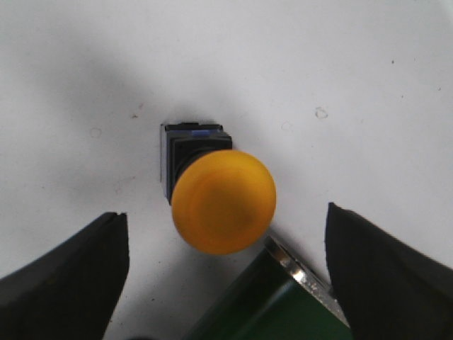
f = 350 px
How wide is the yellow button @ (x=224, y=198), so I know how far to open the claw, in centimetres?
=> From the image, the width of the yellow button @ (x=224, y=198) is estimated at 3.8 cm.
